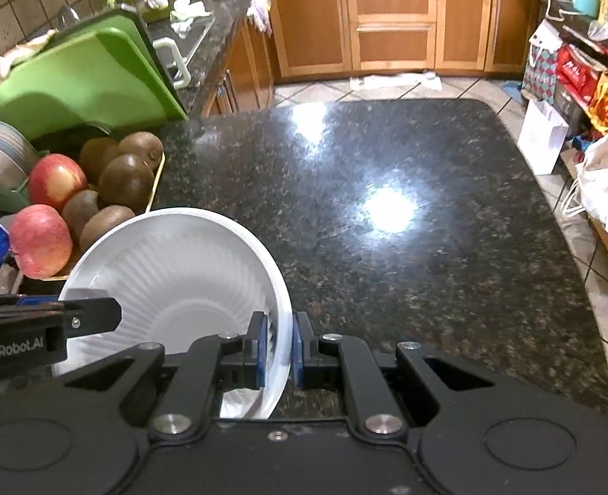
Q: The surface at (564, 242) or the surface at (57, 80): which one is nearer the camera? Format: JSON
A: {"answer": "surface at (564, 242)"}
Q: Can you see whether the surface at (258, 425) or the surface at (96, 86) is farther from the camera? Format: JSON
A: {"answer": "surface at (96, 86)"}
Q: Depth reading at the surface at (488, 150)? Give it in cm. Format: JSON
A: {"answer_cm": 39.7}
